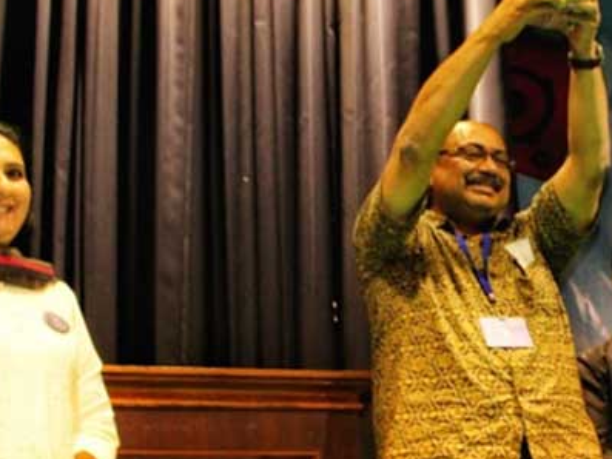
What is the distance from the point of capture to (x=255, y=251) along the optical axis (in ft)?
9.33

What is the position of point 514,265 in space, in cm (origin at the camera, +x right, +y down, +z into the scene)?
(34, 6, 293)

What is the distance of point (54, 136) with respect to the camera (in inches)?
107

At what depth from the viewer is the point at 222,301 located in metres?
2.83

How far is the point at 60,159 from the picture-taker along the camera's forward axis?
271 centimetres

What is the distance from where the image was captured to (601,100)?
2.94m

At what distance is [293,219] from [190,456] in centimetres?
43

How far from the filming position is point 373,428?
9.44ft

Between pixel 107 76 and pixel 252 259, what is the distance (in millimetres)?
371

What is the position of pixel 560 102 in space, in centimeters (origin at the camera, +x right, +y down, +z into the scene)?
(44, -22, 306)

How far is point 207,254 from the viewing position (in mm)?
2823

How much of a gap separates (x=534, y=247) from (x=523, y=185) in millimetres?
157

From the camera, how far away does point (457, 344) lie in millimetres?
2816

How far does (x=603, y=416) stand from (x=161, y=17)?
0.98 metres

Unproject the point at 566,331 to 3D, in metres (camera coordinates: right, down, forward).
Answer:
(0.43, 0.17, 2.91)

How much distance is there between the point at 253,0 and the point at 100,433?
0.74 m

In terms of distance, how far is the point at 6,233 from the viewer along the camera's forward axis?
2.63m

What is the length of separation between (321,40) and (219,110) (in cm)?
20
